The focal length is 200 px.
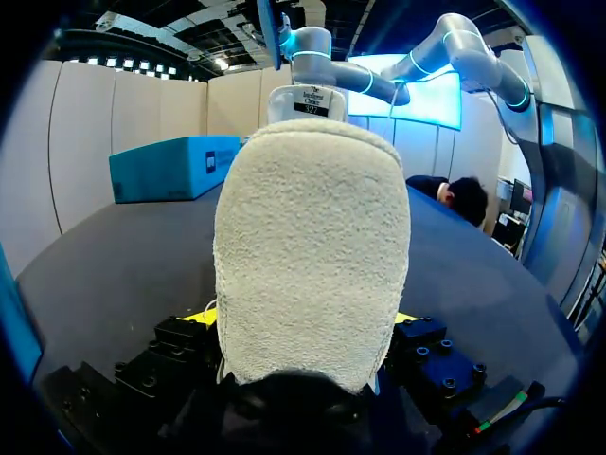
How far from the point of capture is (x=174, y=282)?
0.527 feet

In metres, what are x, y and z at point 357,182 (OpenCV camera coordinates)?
(0.014, -0.013, 0.048)

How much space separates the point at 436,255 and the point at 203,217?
362 millimetres

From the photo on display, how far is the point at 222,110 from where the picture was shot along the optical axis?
2192 millimetres

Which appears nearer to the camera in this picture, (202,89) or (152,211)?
(152,211)

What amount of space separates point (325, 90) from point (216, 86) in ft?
9.679

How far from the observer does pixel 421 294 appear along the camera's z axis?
16.0 cm

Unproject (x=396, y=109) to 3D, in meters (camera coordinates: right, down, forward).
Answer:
(0.804, -1.040, 1.329)

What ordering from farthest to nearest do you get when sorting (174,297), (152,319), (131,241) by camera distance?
(131,241) → (174,297) → (152,319)

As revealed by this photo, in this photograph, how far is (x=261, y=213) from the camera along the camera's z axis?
0.051 meters

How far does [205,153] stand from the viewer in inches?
16.45

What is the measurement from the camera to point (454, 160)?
68.99 inches

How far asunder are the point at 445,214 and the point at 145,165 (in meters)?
0.725

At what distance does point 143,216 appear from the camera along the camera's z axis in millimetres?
304

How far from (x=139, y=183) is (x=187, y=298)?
41.0 centimetres

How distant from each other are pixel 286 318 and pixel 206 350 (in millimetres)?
44

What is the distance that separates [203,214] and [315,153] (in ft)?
1.056

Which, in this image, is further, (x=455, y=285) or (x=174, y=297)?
(x=455, y=285)

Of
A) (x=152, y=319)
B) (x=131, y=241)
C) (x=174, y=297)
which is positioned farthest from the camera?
(x=131, y=241)

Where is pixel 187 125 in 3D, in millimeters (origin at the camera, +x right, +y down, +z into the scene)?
(-1514, -1420, 2084)

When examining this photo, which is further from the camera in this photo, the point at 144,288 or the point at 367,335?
the point at 144,288

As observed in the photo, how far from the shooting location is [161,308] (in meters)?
0.129

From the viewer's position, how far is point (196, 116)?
2140 millimetres
